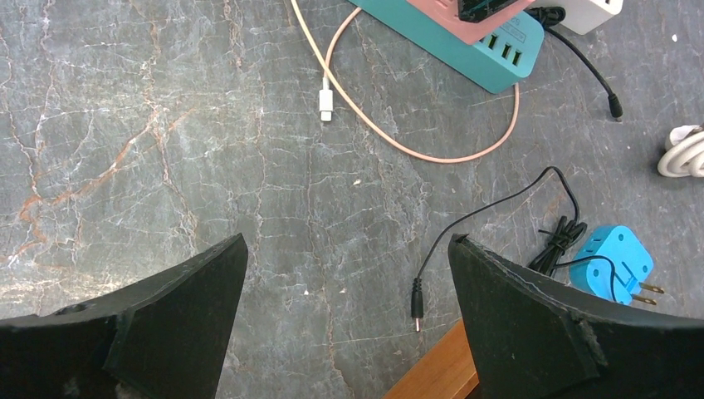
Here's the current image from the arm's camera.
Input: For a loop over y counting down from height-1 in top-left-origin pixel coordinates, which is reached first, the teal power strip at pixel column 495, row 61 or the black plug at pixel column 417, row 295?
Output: The black plug
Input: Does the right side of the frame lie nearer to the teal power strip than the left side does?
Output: Yes
